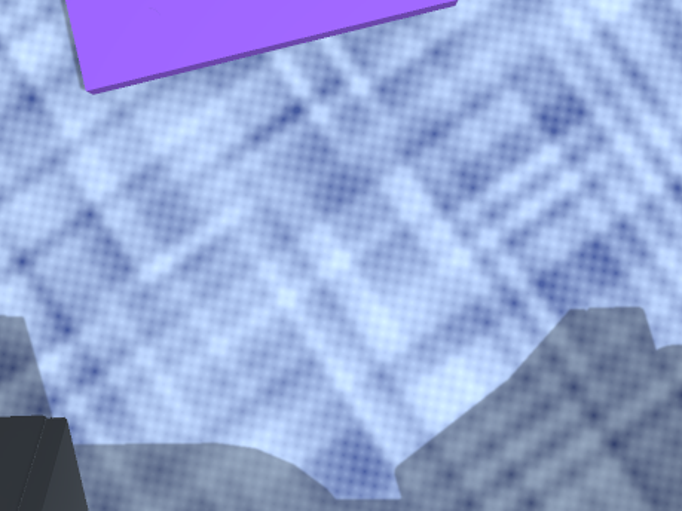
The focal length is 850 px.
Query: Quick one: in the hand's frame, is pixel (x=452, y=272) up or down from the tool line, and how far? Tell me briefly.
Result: Approximately 0.2 inches up.
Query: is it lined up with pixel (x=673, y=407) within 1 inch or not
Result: No.
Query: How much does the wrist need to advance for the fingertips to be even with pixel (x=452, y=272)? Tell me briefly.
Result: 1.1 inches along the approach axis.
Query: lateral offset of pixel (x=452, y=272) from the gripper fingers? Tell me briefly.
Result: It's 0.4 inches right.
